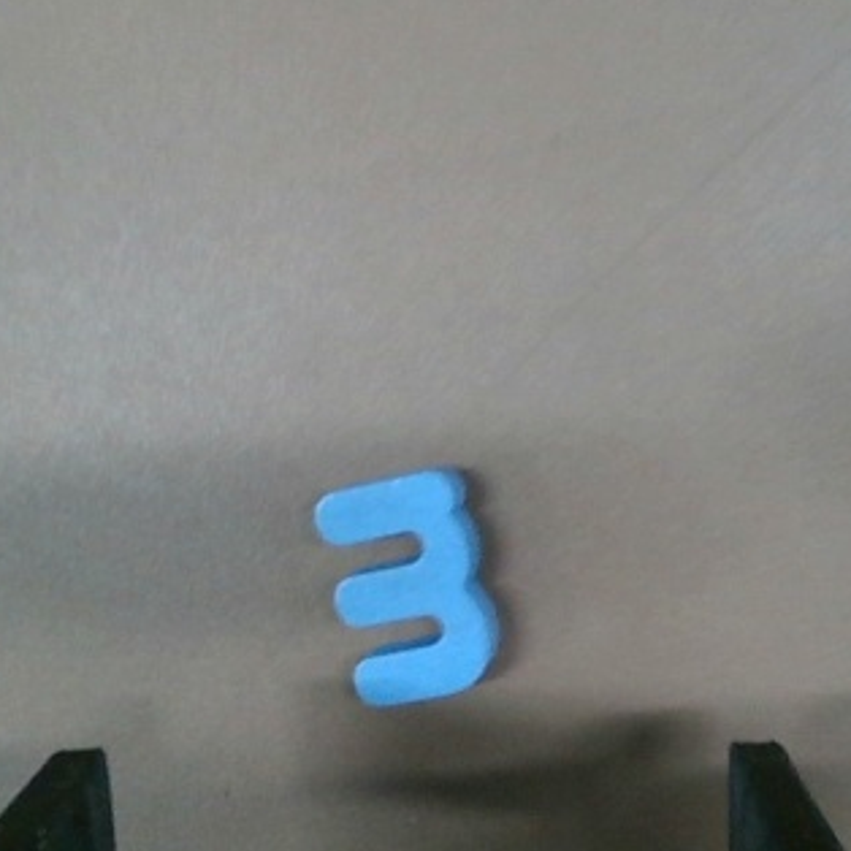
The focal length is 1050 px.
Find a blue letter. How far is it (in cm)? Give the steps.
Location: (416, 592)
Edges: (337, 607), (480, 572)
Size in the image = √((480 - 337)² + (607 - 572)²) = 147 px
Physical size ≈ 2.5 cm
Distance = focal length · physical size / size in the image = 1050 · 2.5 / 147 = 17.9 cm
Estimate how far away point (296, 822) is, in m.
0.19
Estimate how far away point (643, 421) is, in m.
0.17
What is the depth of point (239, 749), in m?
0.19
